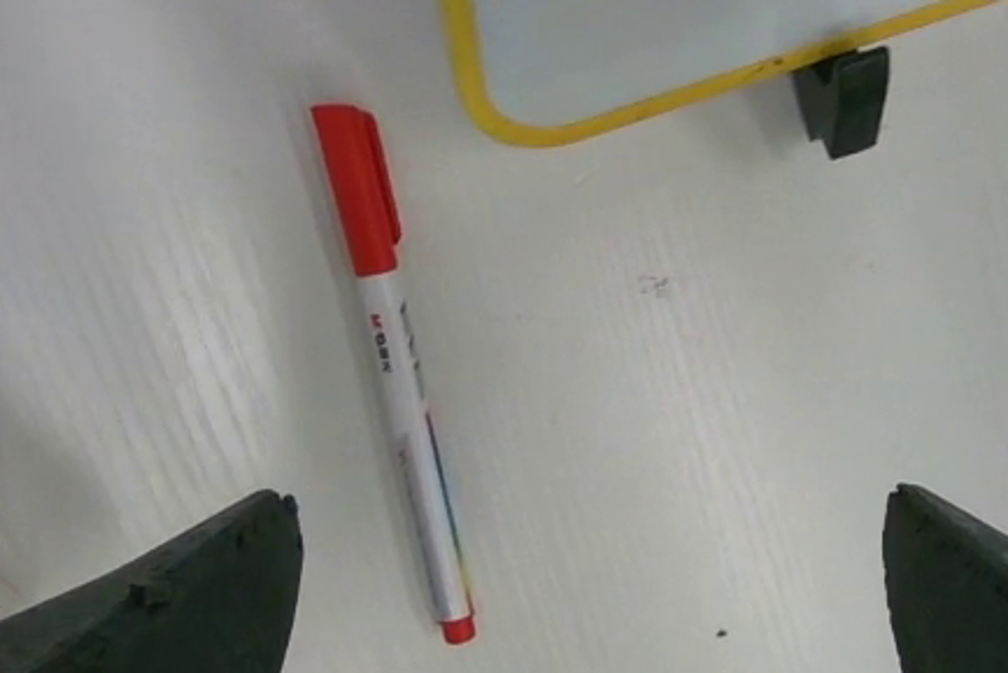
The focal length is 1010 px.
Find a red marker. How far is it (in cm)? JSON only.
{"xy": [348, 131], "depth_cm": 23.9}
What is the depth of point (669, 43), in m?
0.222
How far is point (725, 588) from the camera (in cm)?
29.1
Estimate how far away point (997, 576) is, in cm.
10.6
